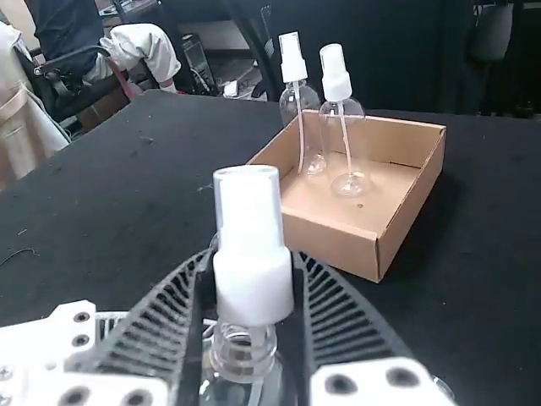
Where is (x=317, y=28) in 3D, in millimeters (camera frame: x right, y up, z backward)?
(63, 279, -611)

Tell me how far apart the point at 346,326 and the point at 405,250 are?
0.213 metres

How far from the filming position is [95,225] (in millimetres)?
407

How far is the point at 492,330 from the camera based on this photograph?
0.238m

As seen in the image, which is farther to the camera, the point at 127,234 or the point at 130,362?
the point at 127,234

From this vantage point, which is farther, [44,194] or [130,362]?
[44,194]

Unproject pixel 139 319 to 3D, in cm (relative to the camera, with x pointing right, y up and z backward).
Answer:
(-3.5, -3.0, -9.8)

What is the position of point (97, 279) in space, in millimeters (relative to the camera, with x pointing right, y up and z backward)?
(-163, -69, -347)

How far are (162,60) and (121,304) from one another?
1765mm

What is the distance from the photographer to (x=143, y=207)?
41.1 cm

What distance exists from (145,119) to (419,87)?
43.5 centimetres

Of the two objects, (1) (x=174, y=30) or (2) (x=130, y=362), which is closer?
(2) (x=130, y=362)

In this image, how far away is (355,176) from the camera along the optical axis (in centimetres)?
33.7

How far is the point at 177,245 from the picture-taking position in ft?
1.166

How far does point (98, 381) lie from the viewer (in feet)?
0.247

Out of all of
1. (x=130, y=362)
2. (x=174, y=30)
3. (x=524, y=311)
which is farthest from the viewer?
(x=174, y=30)

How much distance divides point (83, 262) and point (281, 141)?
22.4 centimetres

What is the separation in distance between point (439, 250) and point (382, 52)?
0.413 metres

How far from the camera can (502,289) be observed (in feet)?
0.835

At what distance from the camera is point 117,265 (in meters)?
0.356

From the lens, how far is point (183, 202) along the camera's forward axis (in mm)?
401

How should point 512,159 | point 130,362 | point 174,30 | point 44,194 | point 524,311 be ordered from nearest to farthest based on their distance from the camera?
point 130,362
point 524,311
point 512,159
point 44,194
point 174,30

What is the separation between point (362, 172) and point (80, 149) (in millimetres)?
411
